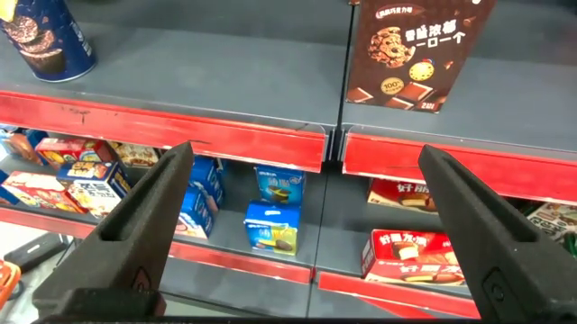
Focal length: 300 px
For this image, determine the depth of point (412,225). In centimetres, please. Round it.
68 centimetres
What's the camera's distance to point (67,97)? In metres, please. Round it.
0.32 metres
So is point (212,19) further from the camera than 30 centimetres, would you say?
Yes
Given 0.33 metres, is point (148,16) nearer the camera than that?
No
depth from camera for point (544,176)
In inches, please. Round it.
10 inches
